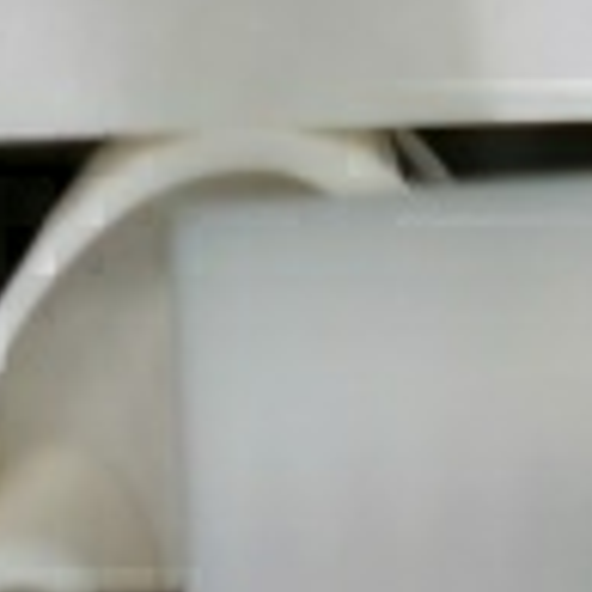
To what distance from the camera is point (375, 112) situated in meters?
0.128

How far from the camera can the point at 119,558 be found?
15.9cm

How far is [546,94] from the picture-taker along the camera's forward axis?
129 millimetres

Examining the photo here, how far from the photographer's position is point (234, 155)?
129 millimetres

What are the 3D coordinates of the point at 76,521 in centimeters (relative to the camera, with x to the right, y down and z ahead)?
(-3.5, 2.0, 15.7)

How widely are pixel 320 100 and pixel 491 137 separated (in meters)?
0.044

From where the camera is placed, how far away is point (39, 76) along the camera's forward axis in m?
0.127

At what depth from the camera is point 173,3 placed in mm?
126

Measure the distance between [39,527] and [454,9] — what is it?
78 mm

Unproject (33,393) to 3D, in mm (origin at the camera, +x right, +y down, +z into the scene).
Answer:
(-41, 9, 157)

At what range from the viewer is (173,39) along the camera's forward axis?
127 millimetres

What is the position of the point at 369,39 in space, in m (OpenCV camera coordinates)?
(0.010, -0.019, 0.127)

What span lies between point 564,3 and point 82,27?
2.52 inches

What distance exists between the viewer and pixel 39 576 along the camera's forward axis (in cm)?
14.8

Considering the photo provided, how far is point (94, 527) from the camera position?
0.520ft
